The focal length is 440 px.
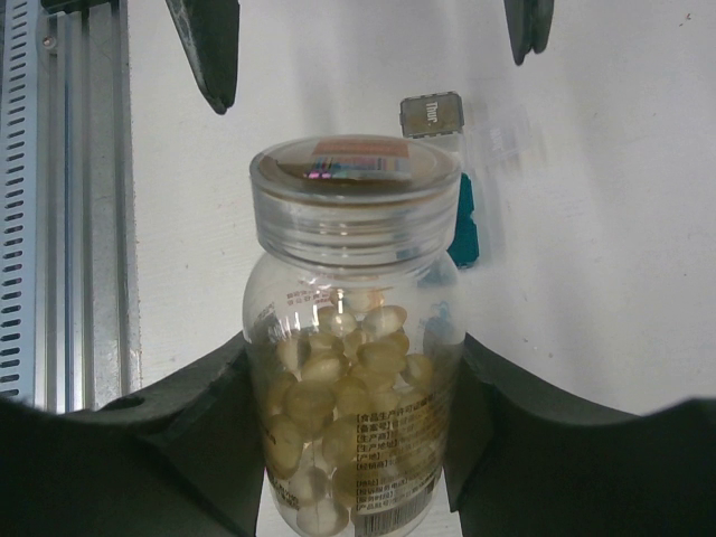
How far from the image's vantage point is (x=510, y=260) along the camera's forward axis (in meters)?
0.28

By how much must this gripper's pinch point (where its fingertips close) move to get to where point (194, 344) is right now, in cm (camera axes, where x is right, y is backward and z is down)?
(-11.3, -15.2, 3.3)

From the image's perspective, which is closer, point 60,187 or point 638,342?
point 638,342

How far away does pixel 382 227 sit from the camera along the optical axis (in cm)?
7.1

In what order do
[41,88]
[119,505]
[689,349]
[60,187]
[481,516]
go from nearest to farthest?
[119,505]
[481,516]
[689,349]
[60,187]
[41,88]

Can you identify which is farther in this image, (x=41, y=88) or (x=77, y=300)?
(x=41, y=88)

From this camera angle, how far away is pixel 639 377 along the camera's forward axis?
0.25 meters

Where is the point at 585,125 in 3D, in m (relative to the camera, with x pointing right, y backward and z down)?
(0.149, -0.285, -0.096)

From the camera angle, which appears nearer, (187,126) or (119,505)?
(119,505)

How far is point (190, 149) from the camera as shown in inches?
13.07

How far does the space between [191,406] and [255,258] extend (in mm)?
239

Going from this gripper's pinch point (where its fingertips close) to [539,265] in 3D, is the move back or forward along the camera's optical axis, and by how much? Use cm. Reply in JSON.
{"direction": "forward", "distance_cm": 12.3}

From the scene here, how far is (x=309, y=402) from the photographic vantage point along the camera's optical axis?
3.35 inches

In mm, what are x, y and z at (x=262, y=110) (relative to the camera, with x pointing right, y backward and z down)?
(-74, -328, -122)

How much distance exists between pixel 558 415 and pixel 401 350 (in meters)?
0.03

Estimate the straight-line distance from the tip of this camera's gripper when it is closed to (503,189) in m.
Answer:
0.18

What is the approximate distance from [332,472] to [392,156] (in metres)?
0.07

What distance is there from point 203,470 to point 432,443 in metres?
0.05

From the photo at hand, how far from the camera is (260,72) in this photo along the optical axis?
33.5 cm

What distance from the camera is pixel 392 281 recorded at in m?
0.08

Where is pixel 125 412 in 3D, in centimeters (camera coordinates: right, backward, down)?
(-3.7, -6.8, 2.2)

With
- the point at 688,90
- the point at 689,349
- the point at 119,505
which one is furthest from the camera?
the point at 688,90

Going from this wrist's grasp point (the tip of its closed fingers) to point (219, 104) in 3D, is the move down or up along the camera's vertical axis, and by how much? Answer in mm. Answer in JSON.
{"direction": "up", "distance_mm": 69}

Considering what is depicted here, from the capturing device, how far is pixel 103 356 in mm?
313

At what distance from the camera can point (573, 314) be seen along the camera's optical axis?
0.866 ft

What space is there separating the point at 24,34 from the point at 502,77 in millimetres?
418
